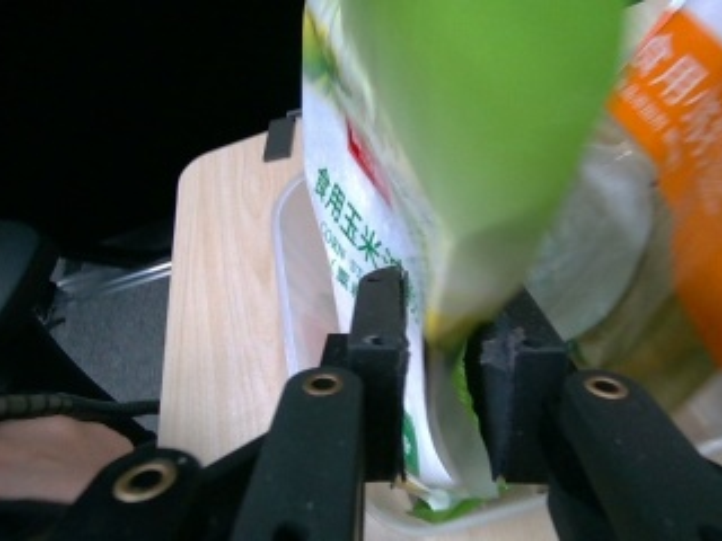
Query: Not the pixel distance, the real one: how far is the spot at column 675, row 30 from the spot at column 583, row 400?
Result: About 16 cm, straight-line.
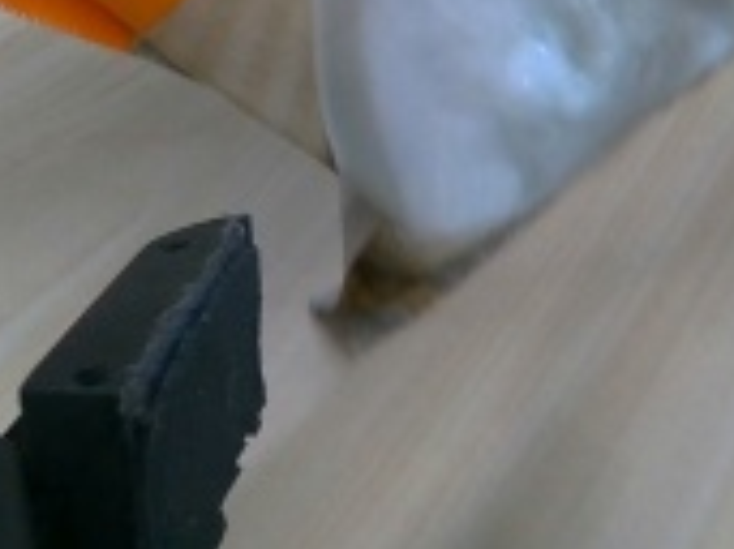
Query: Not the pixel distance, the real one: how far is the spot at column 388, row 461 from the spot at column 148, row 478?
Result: About 10 cm, straight-line.
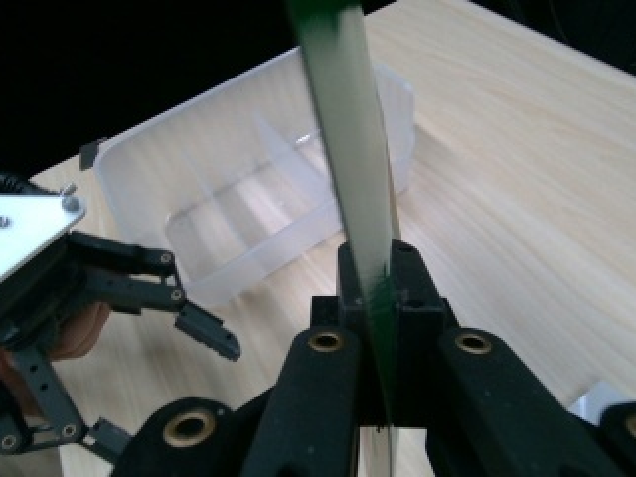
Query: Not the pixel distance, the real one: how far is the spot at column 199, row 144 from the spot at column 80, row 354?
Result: About 21 cm, straight-line.
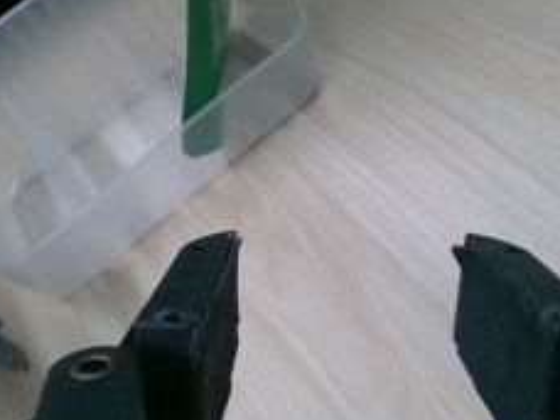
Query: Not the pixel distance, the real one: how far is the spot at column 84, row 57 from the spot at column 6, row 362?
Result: About 24 cm, straight-line.
